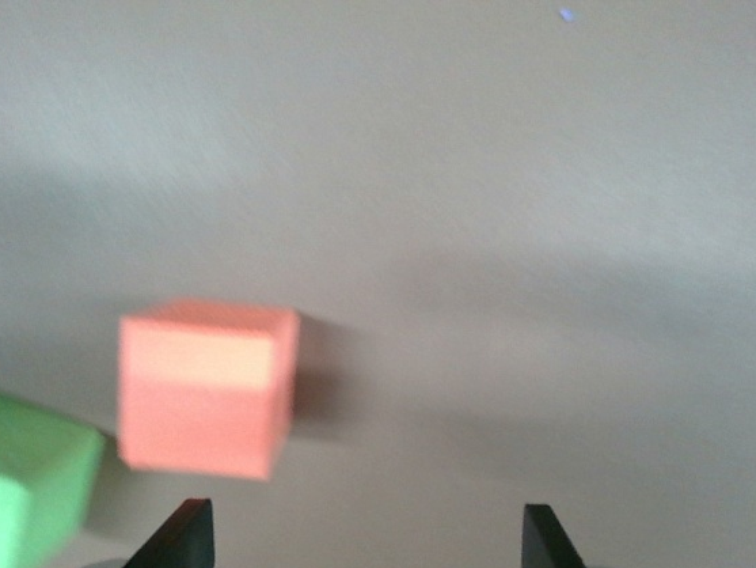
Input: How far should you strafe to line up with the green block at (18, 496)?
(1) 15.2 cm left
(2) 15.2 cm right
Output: 1
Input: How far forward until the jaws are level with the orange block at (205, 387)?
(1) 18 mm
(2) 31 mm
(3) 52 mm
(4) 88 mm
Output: 3
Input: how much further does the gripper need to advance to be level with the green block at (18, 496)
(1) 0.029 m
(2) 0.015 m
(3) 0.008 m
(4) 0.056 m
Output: 4
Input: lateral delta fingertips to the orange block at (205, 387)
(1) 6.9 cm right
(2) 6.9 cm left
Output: 2
